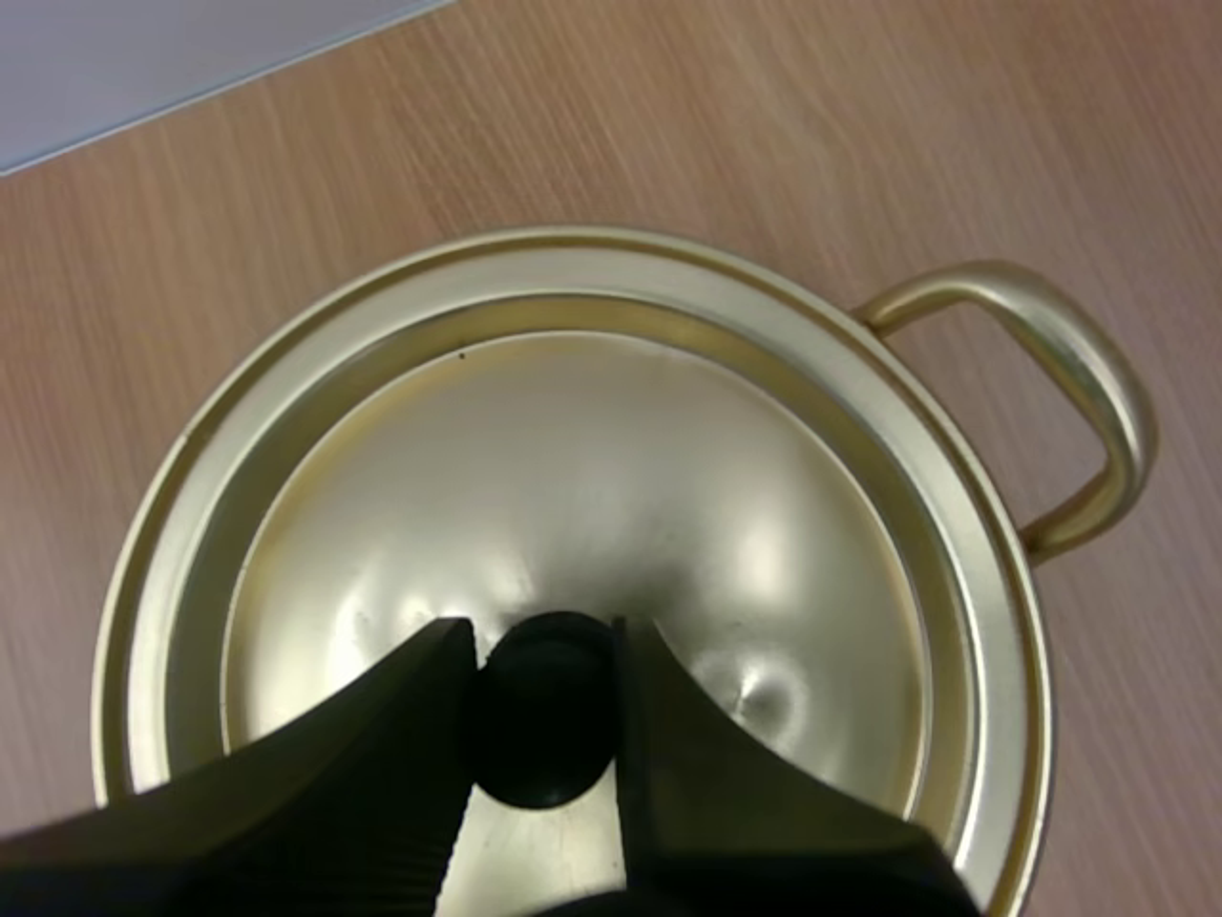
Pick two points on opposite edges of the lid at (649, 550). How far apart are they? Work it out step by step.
True size ≈ 16.6 cm
Edges: (152, 488), (1033, 599)
Size in the image = sqrt((1033 - 152)^2 + (599 - 488)^2) = 888 px
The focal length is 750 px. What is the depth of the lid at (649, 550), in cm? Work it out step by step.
Distance = focal length * true size / size in the image = 750 * 16.6 / 888 = 14.0 cm
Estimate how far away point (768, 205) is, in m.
0.211
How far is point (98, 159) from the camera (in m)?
0.229
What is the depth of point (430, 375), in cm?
15.1
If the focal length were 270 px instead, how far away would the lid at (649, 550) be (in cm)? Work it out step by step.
Distance = focal length * true size / size in the image = 270 * 16.6 / 888 = 5.0 cm
